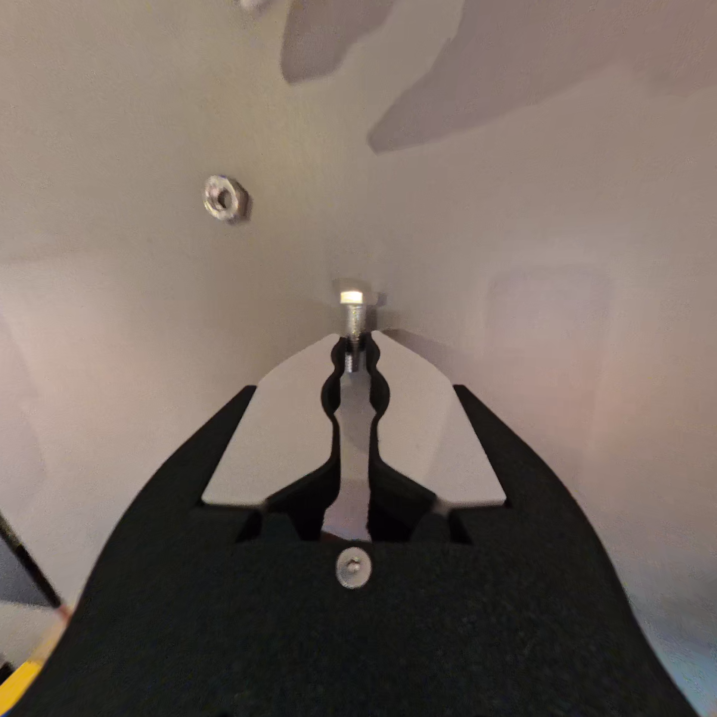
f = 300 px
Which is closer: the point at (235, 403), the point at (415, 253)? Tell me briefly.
Looks like the point at (235, 403).
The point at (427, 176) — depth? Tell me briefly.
I'd say 12.3cm.
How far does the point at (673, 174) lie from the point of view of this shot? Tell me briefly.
I'd say 11.1cm.
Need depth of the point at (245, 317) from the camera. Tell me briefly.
I'd say 15.9cm.
